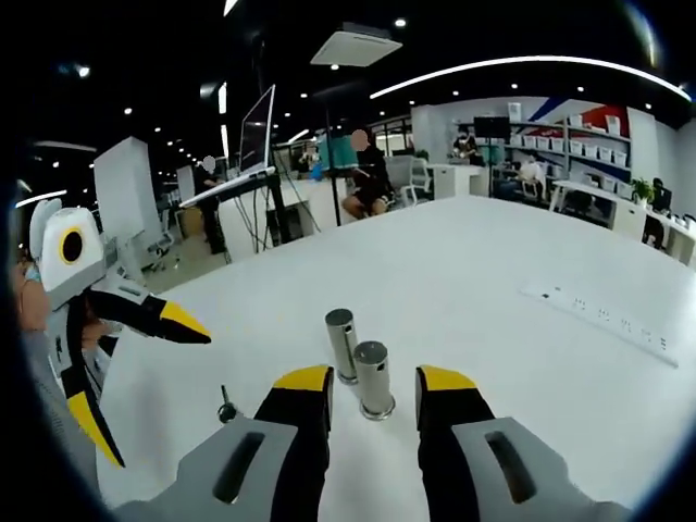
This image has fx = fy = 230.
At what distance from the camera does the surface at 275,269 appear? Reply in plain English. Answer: It's 1.3 ft away.
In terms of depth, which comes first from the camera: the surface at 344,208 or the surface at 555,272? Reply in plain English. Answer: Looks like the surface at 555,272.
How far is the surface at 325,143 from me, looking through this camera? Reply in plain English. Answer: Its depth is about 5.4 ft.
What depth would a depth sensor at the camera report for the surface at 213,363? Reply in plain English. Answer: Around 0.6 ft.
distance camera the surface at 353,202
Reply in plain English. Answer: About 6.8 ft.
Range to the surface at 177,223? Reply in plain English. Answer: About 11.2 ft.
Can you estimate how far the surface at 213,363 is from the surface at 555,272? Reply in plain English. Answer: ~1.6 ft
